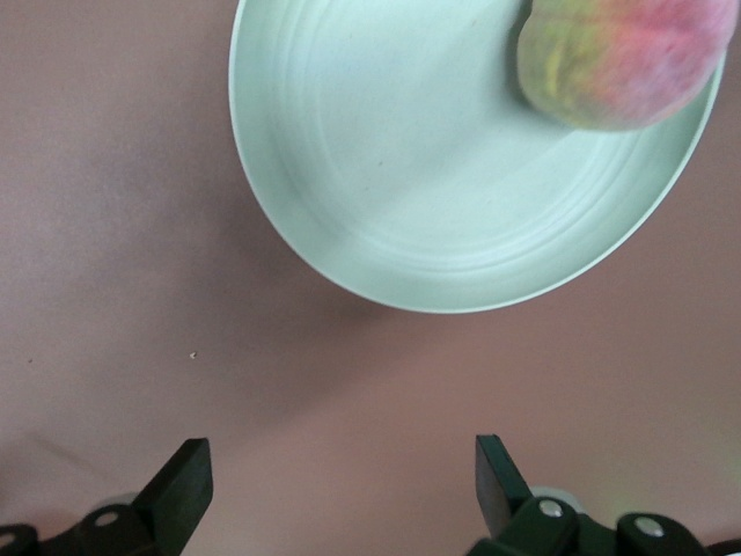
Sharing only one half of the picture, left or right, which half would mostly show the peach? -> right
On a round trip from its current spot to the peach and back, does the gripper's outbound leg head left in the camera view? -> no
